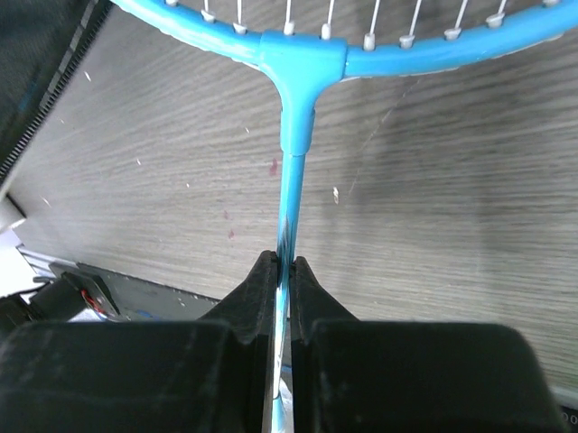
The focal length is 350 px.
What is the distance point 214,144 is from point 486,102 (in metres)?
0.132

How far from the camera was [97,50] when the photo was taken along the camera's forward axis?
0.677ft

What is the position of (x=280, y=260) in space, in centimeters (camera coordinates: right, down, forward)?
(-0.4, 1.6, 13.1)

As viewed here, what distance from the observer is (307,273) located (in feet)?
0.375

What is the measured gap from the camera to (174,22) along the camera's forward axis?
0.271 feet

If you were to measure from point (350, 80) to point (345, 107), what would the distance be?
1.1cm

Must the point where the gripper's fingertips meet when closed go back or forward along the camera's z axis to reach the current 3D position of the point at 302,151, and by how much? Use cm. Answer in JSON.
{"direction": "back", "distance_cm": 4.8}

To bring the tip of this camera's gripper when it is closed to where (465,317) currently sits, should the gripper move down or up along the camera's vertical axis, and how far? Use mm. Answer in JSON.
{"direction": "down", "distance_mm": 28}

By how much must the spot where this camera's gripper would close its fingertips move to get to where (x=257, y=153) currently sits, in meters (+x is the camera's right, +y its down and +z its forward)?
(-0.014, -0.049, 0.029)

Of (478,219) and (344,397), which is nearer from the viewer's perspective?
(344,397)

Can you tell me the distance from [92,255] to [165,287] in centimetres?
15.7

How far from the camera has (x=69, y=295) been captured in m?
0.513

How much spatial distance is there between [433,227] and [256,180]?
0.303ft

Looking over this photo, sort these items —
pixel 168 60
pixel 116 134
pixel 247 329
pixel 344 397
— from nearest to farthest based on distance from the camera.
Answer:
pixel 344 397 → pixel 247 329 → pixel 168 60 → pixel 116 134

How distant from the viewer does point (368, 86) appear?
127 millimetres

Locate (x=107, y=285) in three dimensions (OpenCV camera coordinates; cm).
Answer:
(-24.8, 9.4, 47.6)

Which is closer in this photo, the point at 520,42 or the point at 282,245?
the point at 520,42

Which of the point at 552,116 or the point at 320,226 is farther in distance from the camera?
the point at 320,226

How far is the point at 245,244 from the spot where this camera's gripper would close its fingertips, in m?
0.085

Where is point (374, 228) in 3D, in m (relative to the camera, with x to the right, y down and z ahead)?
(0.038, 0.006, 0.161)

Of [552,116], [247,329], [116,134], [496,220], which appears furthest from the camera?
[116,134]

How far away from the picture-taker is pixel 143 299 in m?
0.417

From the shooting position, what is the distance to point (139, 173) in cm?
25.9

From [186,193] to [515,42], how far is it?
0.659ft

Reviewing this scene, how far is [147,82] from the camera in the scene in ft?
0.645

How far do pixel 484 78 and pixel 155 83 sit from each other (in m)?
0.162

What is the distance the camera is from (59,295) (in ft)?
1.657
